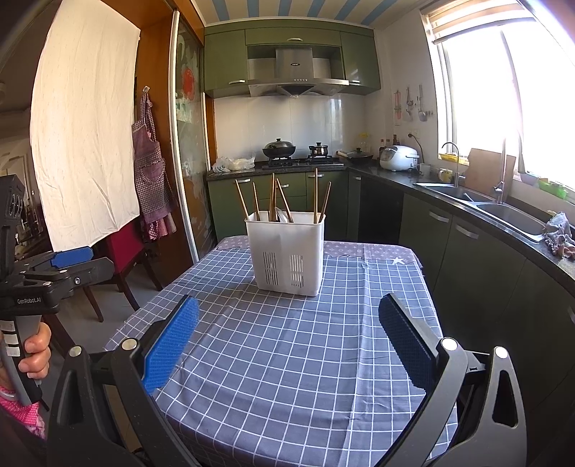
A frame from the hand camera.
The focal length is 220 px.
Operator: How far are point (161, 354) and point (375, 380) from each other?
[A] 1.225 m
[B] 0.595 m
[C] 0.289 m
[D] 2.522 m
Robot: C
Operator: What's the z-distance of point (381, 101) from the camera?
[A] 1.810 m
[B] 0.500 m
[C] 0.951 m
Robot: A
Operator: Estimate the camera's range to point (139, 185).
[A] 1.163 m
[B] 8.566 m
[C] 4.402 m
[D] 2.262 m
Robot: A
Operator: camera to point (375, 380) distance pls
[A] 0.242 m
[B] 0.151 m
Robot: A
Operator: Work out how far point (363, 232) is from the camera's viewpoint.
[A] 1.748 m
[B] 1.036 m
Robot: A
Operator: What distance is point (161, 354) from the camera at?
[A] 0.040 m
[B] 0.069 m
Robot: B
